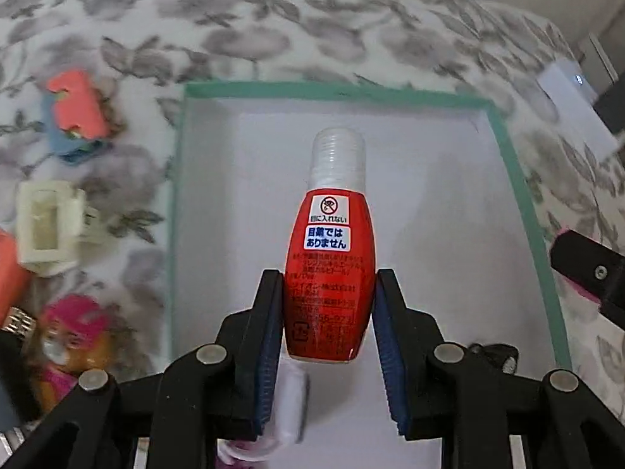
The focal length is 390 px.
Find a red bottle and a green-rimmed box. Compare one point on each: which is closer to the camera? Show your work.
Red bottle: pixel (326, 286), depth: about 10.6 cm
Green-rimmed box: pixel (528, 214), depth: about 24.4 cm
Compare the depths: 10.6 < 24.4
Answer: red bottle
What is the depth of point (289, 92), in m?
0.253
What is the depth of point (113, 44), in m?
0.272
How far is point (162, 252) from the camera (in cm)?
21.0
